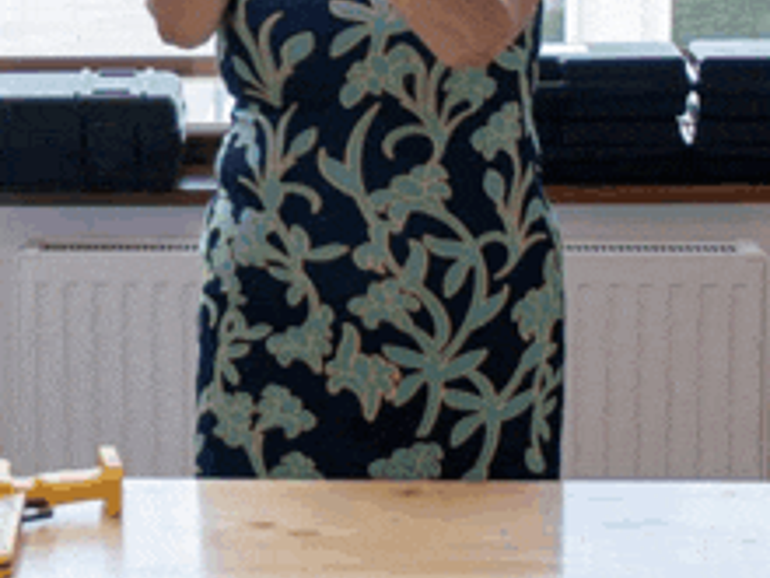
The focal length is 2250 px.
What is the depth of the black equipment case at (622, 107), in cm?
286.5
